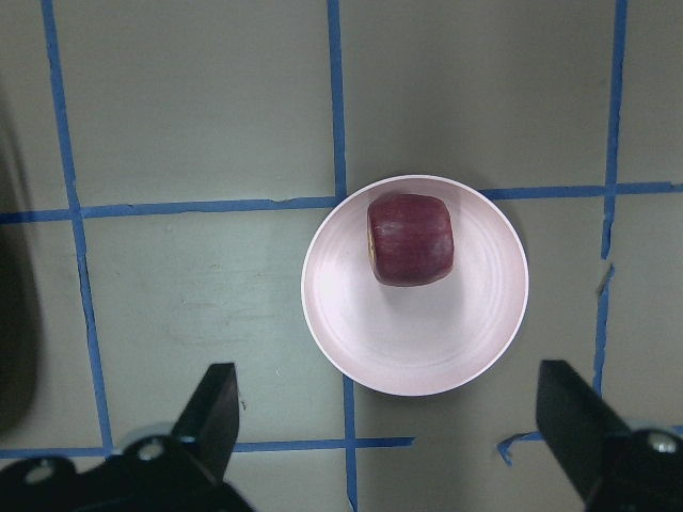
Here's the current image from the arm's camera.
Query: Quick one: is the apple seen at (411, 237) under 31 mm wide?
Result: no
